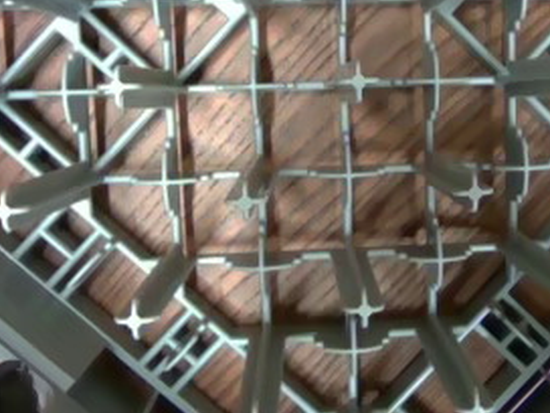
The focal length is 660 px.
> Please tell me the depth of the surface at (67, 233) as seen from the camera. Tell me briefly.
The camera is separated from the surface at (67, 233) by 0.306 m.
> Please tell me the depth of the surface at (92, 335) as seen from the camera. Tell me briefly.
The camera is separated from the surface at (92, 335) by 0.298 m.
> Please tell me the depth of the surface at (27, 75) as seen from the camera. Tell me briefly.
The camera is separated from the surface at (27, 75) by 0.292 m.
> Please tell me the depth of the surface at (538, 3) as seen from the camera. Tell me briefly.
The camera is separated from the surface at (538, 3) by 0.273 m.
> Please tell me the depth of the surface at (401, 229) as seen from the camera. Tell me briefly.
The camera is separated from the surface at (401, 229) by 0.299 m.
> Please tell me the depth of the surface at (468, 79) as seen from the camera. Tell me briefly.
The camera is separated from the surface at (468, 79) by 0.275 m.
